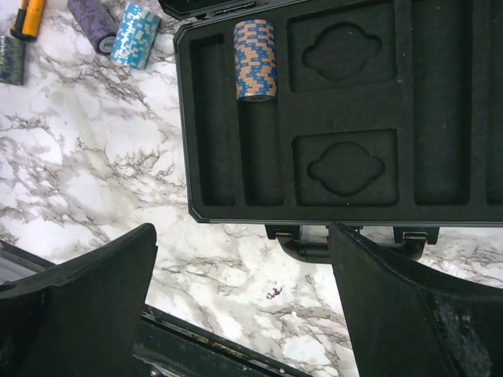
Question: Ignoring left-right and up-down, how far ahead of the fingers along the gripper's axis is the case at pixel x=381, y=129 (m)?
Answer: 0.130 m.

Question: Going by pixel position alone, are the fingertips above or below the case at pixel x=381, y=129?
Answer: Below.

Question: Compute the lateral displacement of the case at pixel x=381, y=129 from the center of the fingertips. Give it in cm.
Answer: 11.7 cm right.

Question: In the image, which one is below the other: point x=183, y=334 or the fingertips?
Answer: Point x=183, y=334.

